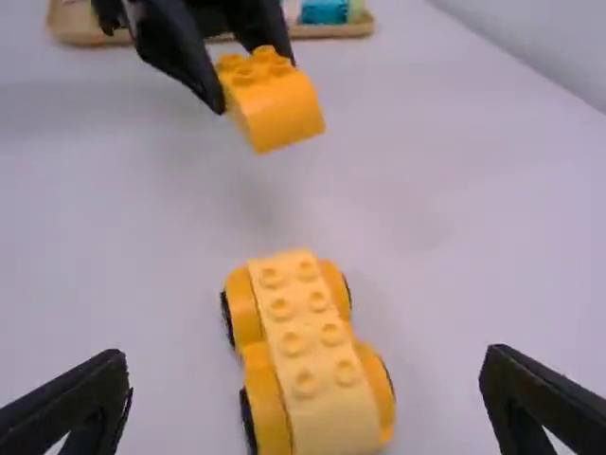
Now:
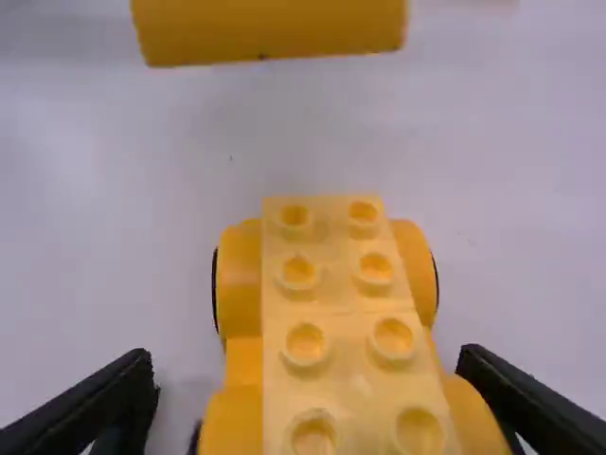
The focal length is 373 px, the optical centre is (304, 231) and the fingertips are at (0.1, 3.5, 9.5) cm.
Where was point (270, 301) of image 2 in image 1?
[268, 324]
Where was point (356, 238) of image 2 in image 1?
[305, 282]
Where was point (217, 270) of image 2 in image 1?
[228, 303]
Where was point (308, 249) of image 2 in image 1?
[282, 293]
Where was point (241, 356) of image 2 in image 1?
[255, 353]
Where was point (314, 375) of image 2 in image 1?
[298, 355]
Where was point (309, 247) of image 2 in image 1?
[282, 292]
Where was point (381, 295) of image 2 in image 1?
[322, 311]
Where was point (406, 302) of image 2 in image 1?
[334, 313]
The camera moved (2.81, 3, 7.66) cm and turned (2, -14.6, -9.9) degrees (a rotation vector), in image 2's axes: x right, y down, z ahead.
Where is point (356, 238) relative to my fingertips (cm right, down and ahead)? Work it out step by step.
Same point in image 1: (305, 282)
Lens distortion: small
With the camera's turn undone = (305, 282) rotated by (-2, 14.6, 9.9) degrees = (392, 305)
Shift in y = 305 - 238 = 67 px
Pixels from centre = 305 - 231 = 74 px
Depth = (focal length * move down - pixels from centre * move ahead) / shift = (373 * 3 - 74 * 7.66) / 67 = (1119 - 566.84) / 67 = 552.16 / 67 = 8.2 cm
Right of the camera = (x - centre x) * depth / focal length = (356 - 304) * 8.2 / 373 = 1.1 cm
Down from the camera = (y - centre y) * depth / focal length = (238 - 231) * 8.2 / 373 = 0.2 cm
Offset = (right, down, depth) - fingertips = (1.1, 0.2, 8.2) - (0.1, 3.5, 9.5) = (1.0, -3.3, -1.3) cm
Between the fingers? no
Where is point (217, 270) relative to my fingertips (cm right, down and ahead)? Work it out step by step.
Same point in image 1: (228, 303)
Lens distortion: small
With the camera's turn undone = (228, 303) rotated by (-2, 14.6, 9.9) degrees = (311, 309)
Shift in x = 311 - 217 = 94 px
Pixels from centre = 311 - 304 = 7 px
Depth = (focal length * move right - pixels from centre * move ahead) / shift = (373 * 2.81 - 7 * 7.66) / 94 = (1048.13 - 53.62) / 94 = 994.51 / 94 = 10.6 cm
Right of the camera = (x - centre x) * depth / focal length = (217 - 304) * 10.6 / 373 = -2.5 cm
Down from the camera = (y - centre y) * depth / focal length = (270 - 231) * 10.6 / 373 = 1.1 cm
Offset = (right, down, depth) - fingertips = (-2.5, 1.1, 10.6) - (0.1, 3.5, 9.5) = (-2.6, -2.4, 1.1) cm
Between the fingers? no
